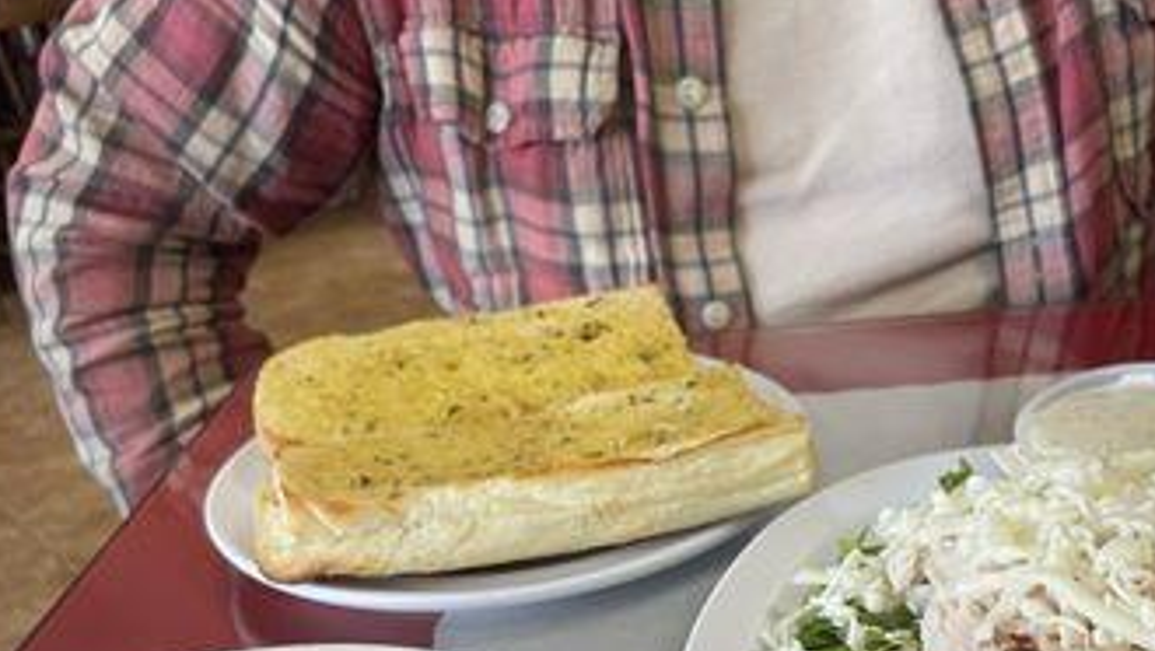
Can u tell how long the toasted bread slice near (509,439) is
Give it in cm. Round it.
The length of the toasted bread slice near (509,439) is about 15 cm.

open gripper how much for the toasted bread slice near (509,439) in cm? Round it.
Side to side, the width of the toasted bread slice near (509,439) is about 7 cm.

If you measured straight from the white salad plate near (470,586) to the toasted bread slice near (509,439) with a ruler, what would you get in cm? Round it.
As the crow flies, the white salad plate near (470,586) to the toasted bread slice near (509,439) is 6 cm.

